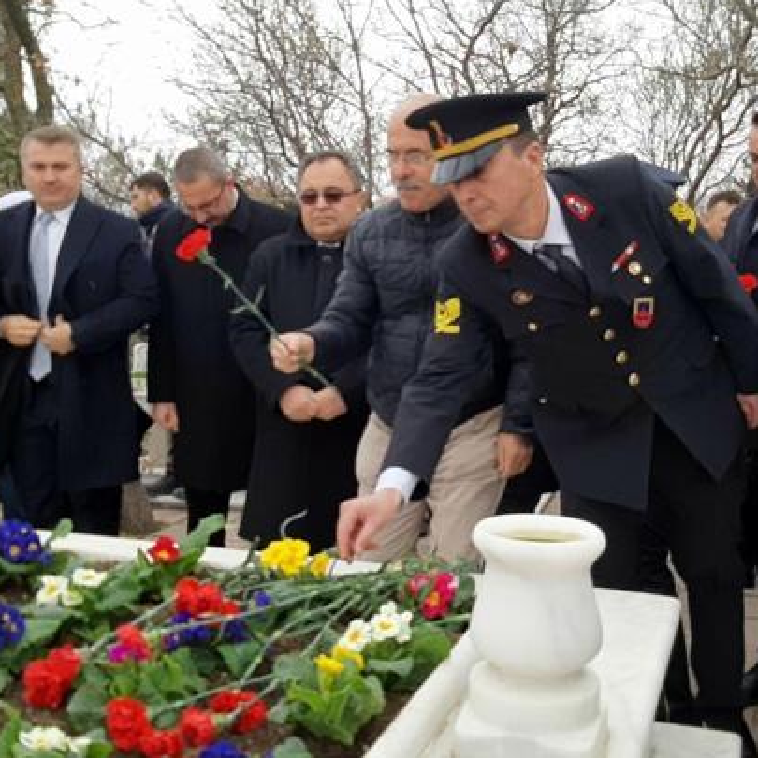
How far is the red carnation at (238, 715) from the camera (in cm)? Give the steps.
Edge pixels: (208, 706), (268, 706)
True span ~ 10.0 cm
Span in the image = 268 - 208 = 60 px
Focal length ~ 1110 px
Distance = focal length * true span / span in the image = 1110 * 10.0 / 60 = 185.0 cm
